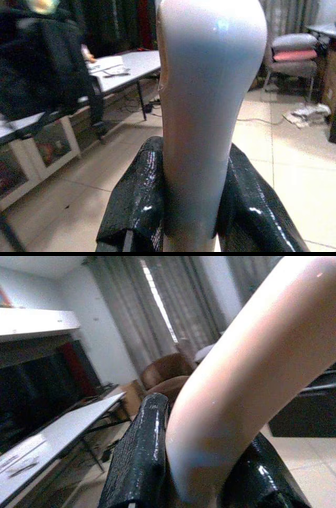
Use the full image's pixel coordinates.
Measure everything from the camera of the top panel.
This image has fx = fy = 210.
Input: Camera-to-pixel [197, 233] range?
Output: approximately 0.068 m
Input: Could you tell me how far apart pixel [59, 29] and pixel [197, 233] really are?
Output: approximately 0.580 m
Input: Looking at this photo, is pixel [33, 169] farther from the camera than pixel [230, 170]? True or false?
Output: true
Input: Tell me how far into the scene pixel [177, 215] sits, measured from the camera.
Output: approximately 0.066 m
Input: Does pixel [48, 238] appear deeper in the image than pixel [59, 29]? True or false?
Output: true
